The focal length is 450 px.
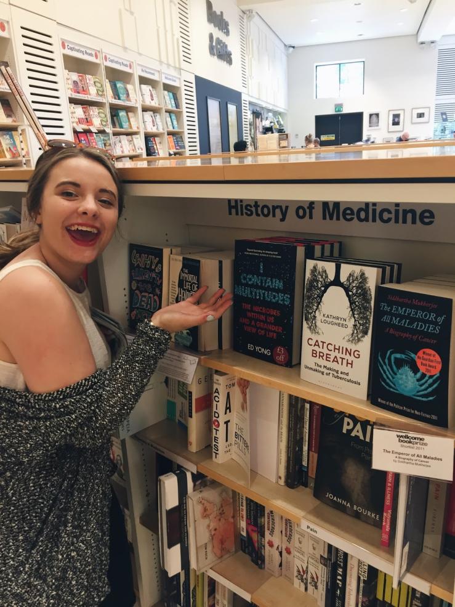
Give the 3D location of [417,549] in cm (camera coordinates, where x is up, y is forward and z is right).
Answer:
(-55, 102, 43)

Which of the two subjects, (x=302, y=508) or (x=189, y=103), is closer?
(x=302, y=508)

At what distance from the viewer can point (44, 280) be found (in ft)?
3.14

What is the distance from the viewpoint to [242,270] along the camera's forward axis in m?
1.21

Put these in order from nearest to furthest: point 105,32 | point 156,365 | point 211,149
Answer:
point 156,365 < point 105,32 < point 211,149

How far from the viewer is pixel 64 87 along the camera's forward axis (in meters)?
4.69

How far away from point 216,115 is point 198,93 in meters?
0.75

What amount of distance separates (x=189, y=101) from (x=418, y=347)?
7.29m

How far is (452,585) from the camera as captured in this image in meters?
0.94

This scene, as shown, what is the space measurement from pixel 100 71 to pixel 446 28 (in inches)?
377

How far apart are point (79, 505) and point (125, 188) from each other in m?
0.83

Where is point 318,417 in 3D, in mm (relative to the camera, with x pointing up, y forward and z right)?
(-300, 1192, 238)

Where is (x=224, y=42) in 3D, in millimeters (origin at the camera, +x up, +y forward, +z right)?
(4889, 8484, -58)

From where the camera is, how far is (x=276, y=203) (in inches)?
55.4

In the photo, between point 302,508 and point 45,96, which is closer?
point 302,508

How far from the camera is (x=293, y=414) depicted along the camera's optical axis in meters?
1.22

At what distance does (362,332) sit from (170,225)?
0.92 meters

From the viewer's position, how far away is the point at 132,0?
225 inches

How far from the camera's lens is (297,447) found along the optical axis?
1.24 metres

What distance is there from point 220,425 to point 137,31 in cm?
605

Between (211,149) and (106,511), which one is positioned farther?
(211,149)

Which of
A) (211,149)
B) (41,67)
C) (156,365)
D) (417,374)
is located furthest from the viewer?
(211,149)

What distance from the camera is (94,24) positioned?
201 inches
